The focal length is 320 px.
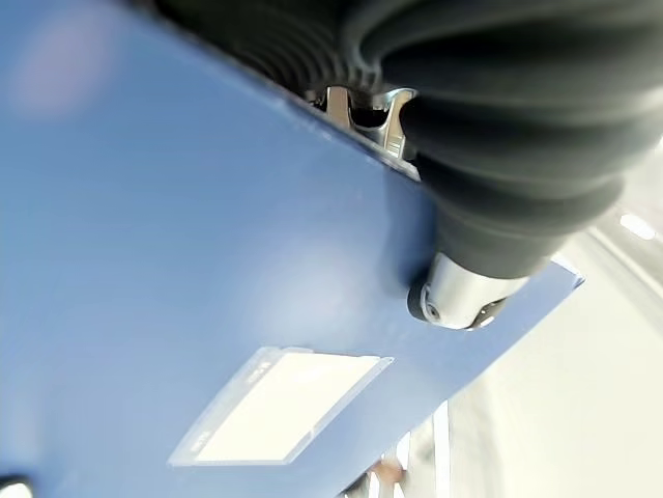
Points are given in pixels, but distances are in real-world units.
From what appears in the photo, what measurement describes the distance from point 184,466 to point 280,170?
142 millimetres

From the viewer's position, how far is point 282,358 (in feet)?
0.377

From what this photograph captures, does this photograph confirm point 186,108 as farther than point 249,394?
No

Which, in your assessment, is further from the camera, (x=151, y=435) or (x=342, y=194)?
(x=151, y=435)

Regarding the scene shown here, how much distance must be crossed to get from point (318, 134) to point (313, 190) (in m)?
0.013

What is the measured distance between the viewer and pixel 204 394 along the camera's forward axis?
0.116 metres

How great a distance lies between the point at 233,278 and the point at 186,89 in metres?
0.046

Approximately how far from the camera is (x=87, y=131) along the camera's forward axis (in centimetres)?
6.1

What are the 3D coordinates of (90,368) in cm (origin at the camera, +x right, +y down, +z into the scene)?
(-7.3, 3.0, 9.7)

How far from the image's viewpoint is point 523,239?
67 millimetres

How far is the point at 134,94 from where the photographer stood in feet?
0.197

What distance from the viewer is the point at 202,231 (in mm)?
79

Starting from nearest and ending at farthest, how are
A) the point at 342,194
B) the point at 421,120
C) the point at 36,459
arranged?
the point at 421,120 < the point at 342,194 < the point at 36,459

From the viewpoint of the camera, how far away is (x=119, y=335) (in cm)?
9.2

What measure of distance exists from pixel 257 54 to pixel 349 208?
0.127 ft

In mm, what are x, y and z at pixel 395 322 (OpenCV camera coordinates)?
(22, 20, 119)

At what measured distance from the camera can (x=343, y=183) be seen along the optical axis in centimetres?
8.1
